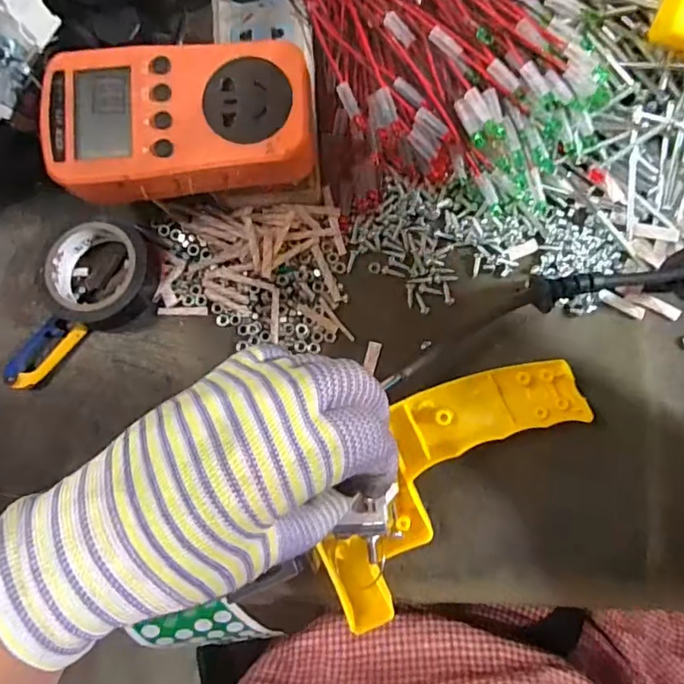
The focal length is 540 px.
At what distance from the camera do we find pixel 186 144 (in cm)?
25.3

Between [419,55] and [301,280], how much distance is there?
0.440 feet

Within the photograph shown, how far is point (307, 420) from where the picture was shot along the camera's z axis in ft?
0.61

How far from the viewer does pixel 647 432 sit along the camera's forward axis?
0.965 feet

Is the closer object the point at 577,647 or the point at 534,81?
the point at 534,81

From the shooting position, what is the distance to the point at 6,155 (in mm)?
317

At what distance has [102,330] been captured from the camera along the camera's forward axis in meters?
0.31

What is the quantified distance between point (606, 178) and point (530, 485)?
0.18 m

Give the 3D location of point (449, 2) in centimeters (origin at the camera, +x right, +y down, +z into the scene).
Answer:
(5.6, -17.8, 28.3)

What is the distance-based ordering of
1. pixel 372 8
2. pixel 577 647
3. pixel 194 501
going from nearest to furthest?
pixel 194 501, pixel 372 8, pixel 577 647

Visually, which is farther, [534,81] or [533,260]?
[533,260]

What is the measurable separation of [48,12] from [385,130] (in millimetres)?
195

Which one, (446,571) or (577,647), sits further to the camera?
(577,647)

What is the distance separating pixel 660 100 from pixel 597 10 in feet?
0.20

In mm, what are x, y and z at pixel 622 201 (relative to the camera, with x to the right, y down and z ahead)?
(159, -80, 305)

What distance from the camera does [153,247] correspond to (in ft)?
1.01

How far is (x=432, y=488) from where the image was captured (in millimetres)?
300

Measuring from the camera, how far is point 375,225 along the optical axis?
309mm

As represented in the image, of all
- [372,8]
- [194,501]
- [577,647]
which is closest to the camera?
[194,501]

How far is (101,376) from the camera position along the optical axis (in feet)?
1.04

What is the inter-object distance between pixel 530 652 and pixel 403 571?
87 mm

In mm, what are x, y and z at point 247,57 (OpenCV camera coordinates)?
(-45, -134, 254)

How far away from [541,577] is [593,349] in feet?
0.42
